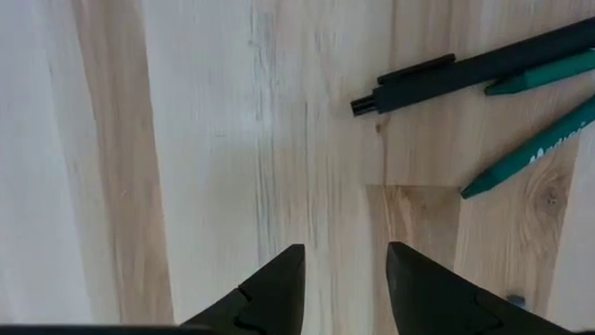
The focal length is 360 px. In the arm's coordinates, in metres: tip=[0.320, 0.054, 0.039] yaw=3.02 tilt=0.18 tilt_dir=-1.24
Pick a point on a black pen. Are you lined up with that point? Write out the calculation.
Black pen: pixel (489, 64)
Spot straight below the gripper: (347, 222)
Error right in the picture ~ 0.052 m
Error up in the picture ~ 0.064 m
Picture right, in the arm's axes = (cos(yaw), sin(yaw)) = (cos(3.02), sin(3.02)) = (-0.993, 0.121)
Picture up, in the arm's axes = (-sin(yaw), cos(yaw)) = (-0.121, -0.993)
Move = error right * picture right + error up * picture up = 0.052 * (-0.993, 0.121) + 0.064 * (-0.121, -0.993) = (-0.059, -0.057) m
Target = tip + move = (0.320, 0.054) + (-0.059, -0.057) = (0.261, -0.003) m
Distance to move = sqrt((-0.059)**2 + (-0.057)**2) = 0.082 m
Lined up (within 0.02 m)? 0.082 >= 0.02, so no
